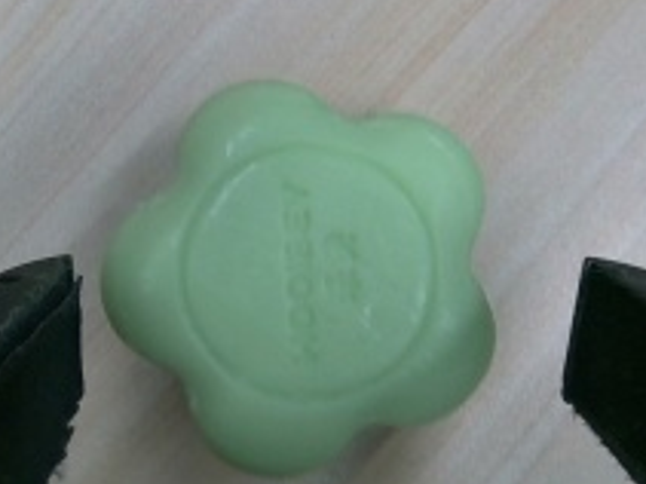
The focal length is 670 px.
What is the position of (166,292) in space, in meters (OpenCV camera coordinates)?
(-0.024, 0.008, 0.099)

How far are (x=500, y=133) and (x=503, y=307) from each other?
0.036 metres

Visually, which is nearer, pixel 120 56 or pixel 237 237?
pixel 237 237

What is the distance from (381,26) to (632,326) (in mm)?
83

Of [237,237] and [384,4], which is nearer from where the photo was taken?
[237,237]

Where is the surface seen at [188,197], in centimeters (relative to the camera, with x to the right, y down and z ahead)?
(-2.1, -0.7, 10.1)

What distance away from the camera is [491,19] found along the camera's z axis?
0.472 ft

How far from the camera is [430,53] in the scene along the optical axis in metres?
0.142

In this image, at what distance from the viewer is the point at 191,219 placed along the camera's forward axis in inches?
3.94

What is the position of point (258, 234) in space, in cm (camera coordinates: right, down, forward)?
(-1.0, -0.1, 10.0)

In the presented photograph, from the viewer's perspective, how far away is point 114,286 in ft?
0.329

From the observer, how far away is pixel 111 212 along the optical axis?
0.134m

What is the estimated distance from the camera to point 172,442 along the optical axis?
13.1cm

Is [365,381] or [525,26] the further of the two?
[525,26]

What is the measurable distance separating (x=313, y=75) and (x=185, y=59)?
1.06 inches

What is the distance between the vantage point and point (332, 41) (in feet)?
0.461

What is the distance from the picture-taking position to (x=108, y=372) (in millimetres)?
131

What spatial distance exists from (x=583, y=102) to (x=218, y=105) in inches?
3.20

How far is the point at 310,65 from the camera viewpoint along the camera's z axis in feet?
0.458

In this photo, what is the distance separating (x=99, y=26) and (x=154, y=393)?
0.253ft

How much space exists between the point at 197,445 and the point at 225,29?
0.282 ft
